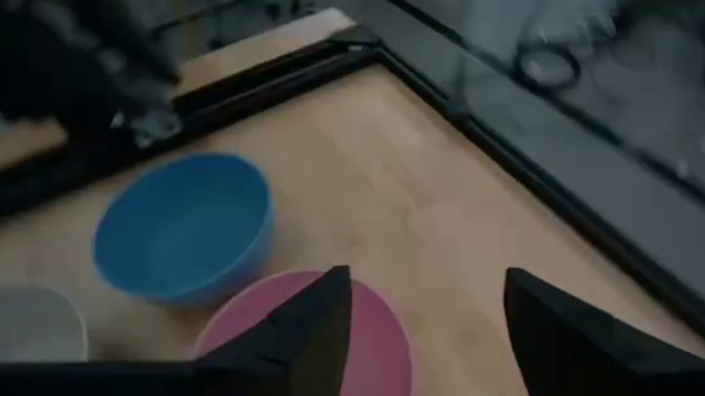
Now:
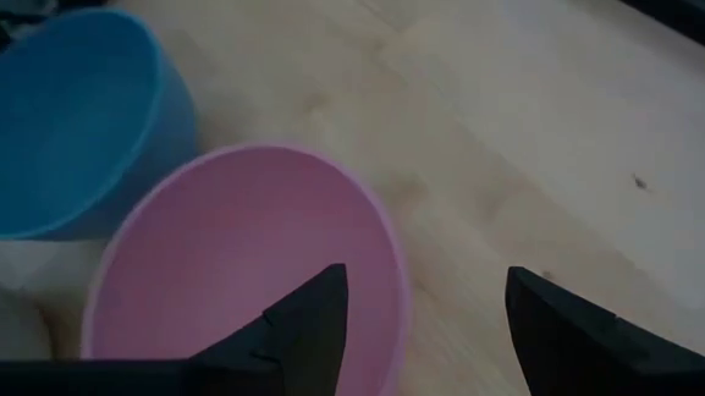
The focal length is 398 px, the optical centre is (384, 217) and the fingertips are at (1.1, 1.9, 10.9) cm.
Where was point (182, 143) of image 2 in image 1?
[261, 258]
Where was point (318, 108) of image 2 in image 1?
[359, 247]
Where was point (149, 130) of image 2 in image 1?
[255, 242]
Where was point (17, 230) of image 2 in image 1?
[132, 288]
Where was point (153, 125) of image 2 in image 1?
[258, 239]
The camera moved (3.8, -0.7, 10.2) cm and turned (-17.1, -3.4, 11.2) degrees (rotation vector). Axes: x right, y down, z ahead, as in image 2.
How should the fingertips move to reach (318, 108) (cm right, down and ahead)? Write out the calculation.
Match in image 1: (359, 247)
Lens distortion: small
With the camera's turn undone = (359, 247) rotated by (17.1, 3.4, -11.2) degrees = (377, 130)
Parallax in x = 377 - 318 = 59 px
Pixels from centre = 377 - 384 = -7 px
Depth = (focal length * move right - pixels from centre * move ahead) / parallax = (398 * 3.8 - (-7) * 10.2) / 59 = (1512.4 - (-71.4)) / 59 = 1583.8 / 59 = 26.8 cm
Right of the camera = (x - centre x) * depth / focal length = (318 - 384) * 26.8 / 398 = -4.4 cm
Down from the camera = (y - centre y) * depth / focal length = (108 - 217) * 26.8 / 398 = -7.3 cm
Offset = (right, down, depth) - fingertips = (-4.4, -7.3, 26.8) - (1.1, 1.9, 10.9) = (-5.5, -9.2, 15.9) cm
Between the fingers? no
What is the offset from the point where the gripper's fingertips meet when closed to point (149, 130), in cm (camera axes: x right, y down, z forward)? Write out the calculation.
Match in image 1: (255, 242)
Lens distortion: small
With the camera's turn undone = (255, 242) rotated by (17.1, 3.4, -11.2) degrees = (274, 145)
Parallax in x = 274 - 149 = 125 px
Pixels from centre = 274 - 384 = -110 px
Depth = (focal length * move right - pixels from centre * move ahead) / parallax = (398 * 3.8 - (-110) * 10.2) / 125 = (1512.4 - (-1122)) / 125 = 2634.4 / 125 = 21.1 cm
Right of the camera ≈ -12.7 cm
Down from the camera ≈ -4.7 cm
Offset = (right, down, depth) - fingertips = (-12.7, -4.7, 21.1) - (1.1, 1.9, 10.9) = (-13.8, -6.6, 10.2) cm
Between the fingers? no
